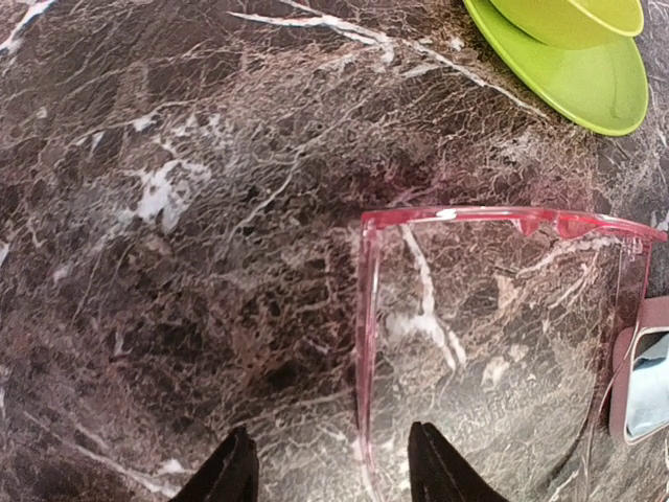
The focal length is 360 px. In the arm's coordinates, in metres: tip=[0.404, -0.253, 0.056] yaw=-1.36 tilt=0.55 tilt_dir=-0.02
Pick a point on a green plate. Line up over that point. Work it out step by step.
Green plate: at (596, 86)
Where the gripper would land: (319, 403)
Offset right in the picture ≈ 0.168 m
Offset up in the picture ≈ 0.159 m
Picture right, in the arm's axes = (cos(yaw), sin(yaw)) = (cos(-1.36), sin(-1.36)) = (0.209, -0.978)
Picture up, in the arm's axes = (-sin(yaw), cos(yaw)) = (0.978, 0.209)
Move = offset right × picture right + offset up × picture up = 0.168 × (0.209, -0.978) + 0.159 × (0.978, 0.209) = (0.191, -0.131) m
Target = tip + move = (0.404, -0.253) + (0.191, -0.131) = (0.595, -0.384) m
Distance to move = √(0.191² + (-0.131)²) = 0.232 m
Already lined up (within 0.02 m)? 0.232 ≥ 0.02, so no
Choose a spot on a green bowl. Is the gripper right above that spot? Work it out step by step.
Green bowl: at (560, 23)
Where the gripper would land: (319, 403)
Offset right in the picture ≈ 0.110 m
Offset up in the picture ≈ 0.162 m
Picture right, in the arm's axes = (cos(yaw), sin(yaw)) = (cos(-1.36), sin(-1.36)) = (0.209, -0.978)
Picture up, in the arm's axes = (-sin(yaw), cos(yaw)) = (0.978, 0.209)
Move = offset right × picture right + offset up × picture up = 0.110 × (0.209, -0.978) + 0.162 × (0.978, 0.209) = (0.181, -0.074) m
Target = tip + move = (0.404, -0.253) + (0.181, -0.074) = (0.585, -0.327) m
Distance to move = √(0.181² + (-0.074)²) = 0.196 m
Lined up (within 0.02 m)? 0.196 ≥ 0.02, so no
